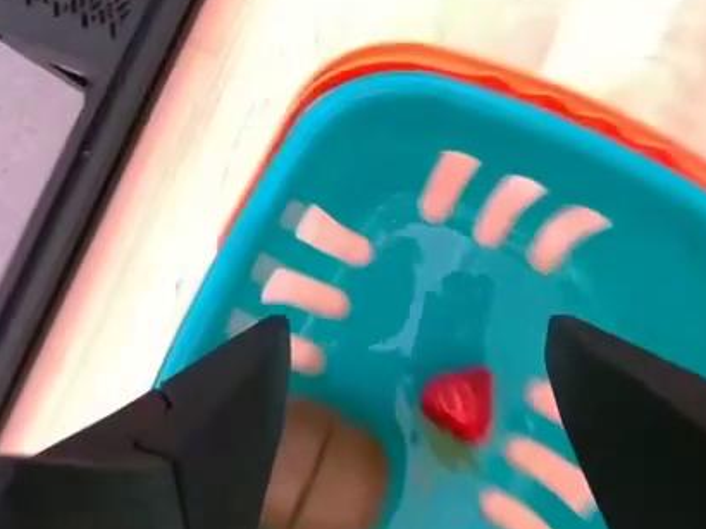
Query: Which way, up or down in the image, would the small red strawberry at <458, 390> have to slide to end up at the teal-blue orange-rimmed plastic tub at <455, 217>?
Result: up
Query: Hey, can you tell me if the small red strawberry at <458, 390> is wider than 65 mm?
Result: nope
